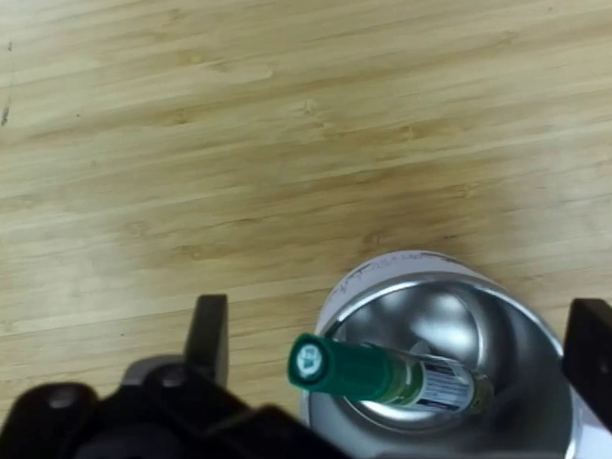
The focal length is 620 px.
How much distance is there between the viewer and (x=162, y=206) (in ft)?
0.954

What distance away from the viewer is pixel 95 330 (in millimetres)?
297

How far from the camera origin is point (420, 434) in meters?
0.272

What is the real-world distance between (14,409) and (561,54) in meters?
0.253

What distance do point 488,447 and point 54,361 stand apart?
0.203m

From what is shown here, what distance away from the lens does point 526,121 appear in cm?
27.4

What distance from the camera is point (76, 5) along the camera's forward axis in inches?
11.42

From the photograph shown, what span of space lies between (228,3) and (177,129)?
0.061 m

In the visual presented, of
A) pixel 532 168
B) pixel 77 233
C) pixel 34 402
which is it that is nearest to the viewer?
pixel 34 402

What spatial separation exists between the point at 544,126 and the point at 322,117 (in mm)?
96

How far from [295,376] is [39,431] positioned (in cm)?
9.3

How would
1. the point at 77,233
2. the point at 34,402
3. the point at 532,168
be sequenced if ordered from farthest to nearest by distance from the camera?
the point at 77,233, the point at 532,168, the point at 34,402

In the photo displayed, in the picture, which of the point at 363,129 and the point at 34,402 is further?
the point at 363,129

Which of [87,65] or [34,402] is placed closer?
[34,402]

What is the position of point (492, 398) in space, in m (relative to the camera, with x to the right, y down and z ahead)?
(0.079, 0.072, 0.266)

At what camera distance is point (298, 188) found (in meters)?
0.284

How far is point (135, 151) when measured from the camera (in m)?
0.291

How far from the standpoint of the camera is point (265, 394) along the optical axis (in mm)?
291

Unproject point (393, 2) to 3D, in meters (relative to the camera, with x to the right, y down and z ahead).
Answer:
(0.038, -0.099, 0.276)

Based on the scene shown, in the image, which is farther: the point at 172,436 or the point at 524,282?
the point at 524,282

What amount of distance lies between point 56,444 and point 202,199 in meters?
0.201

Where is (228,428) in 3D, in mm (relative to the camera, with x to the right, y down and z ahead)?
(-12, 30, 93)

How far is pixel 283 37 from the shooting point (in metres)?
0.281
